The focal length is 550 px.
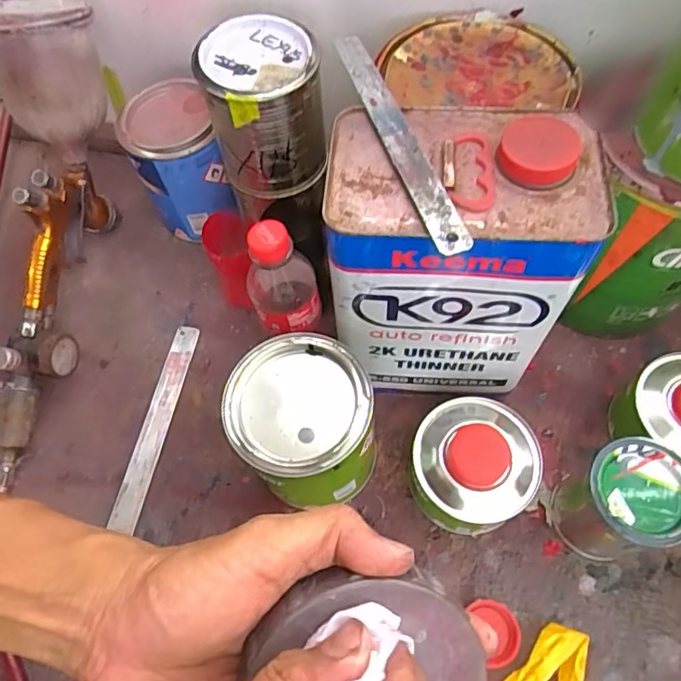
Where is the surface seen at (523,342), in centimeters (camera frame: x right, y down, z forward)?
(14.0, 0.1, 42.1)

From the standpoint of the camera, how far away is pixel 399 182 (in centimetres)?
33.1

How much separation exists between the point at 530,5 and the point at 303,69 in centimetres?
21.8

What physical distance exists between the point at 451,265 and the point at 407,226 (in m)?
0.04

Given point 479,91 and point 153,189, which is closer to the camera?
point 479,91

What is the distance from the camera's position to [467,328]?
1.322 ft

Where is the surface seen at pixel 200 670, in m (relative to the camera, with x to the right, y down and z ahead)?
(-0.059, 0.139, 0.231)

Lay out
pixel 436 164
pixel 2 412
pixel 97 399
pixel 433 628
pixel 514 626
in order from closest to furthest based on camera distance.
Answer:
pixel 433 628 → pixel 436 164 → pixel 514 626 → pixel 2 412 → pixel 97 399

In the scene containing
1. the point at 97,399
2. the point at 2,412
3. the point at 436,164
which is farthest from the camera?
the point at 97,399

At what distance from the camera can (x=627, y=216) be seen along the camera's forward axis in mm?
418

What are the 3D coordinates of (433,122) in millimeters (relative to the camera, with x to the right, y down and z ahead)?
(60, -142, 357)

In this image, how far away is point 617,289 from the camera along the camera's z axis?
1.602 ft

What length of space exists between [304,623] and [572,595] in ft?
1.06

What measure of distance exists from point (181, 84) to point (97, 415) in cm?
34.7

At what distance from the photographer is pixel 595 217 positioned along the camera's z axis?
1.044ft

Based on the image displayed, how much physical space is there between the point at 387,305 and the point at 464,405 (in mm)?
139

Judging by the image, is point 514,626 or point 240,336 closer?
point 514,626

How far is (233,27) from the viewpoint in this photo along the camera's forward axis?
0.46 m

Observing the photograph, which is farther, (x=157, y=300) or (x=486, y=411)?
(x=157, y=300)

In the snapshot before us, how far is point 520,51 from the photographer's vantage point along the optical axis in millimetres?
453

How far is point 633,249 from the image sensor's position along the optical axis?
1.437 feet

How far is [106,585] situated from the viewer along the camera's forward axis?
0.23m

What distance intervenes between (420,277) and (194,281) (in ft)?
1.09
